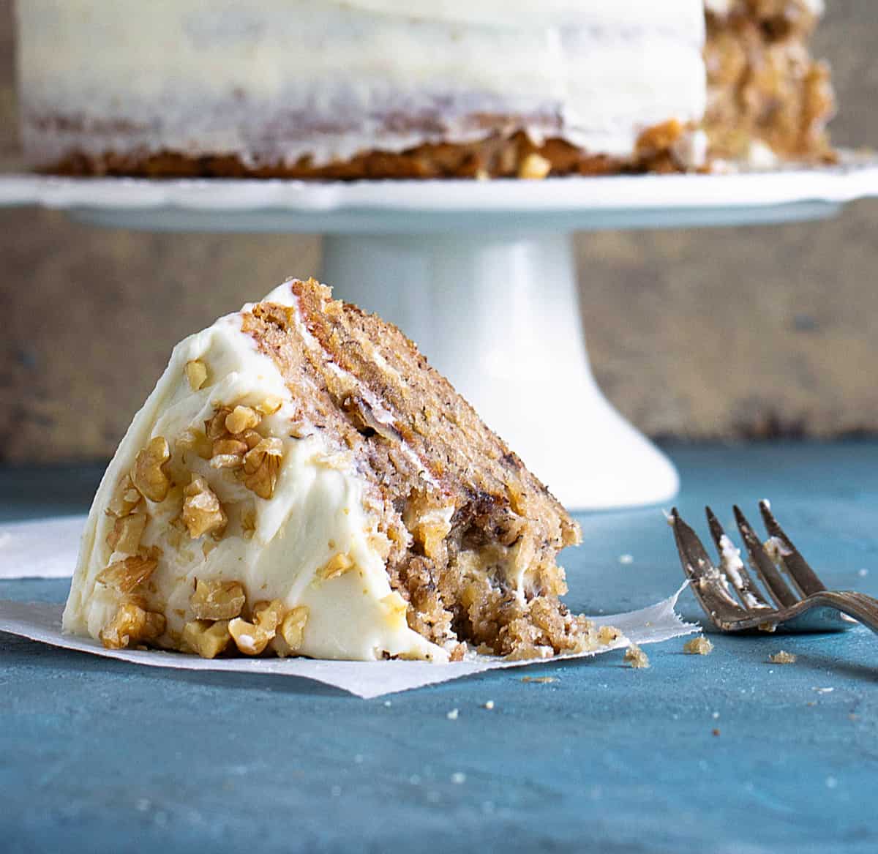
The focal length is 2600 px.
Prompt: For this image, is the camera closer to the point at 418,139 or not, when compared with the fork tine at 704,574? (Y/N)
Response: N.

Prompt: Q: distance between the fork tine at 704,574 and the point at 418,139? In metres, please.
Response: 0.18 metres.

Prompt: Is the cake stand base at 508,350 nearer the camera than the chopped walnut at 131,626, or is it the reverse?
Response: The chopped walnut.

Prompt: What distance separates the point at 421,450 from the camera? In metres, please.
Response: 0.59 metres.

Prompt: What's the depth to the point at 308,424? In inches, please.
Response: 23 inches.

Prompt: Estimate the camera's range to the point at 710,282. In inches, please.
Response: 40 inches.

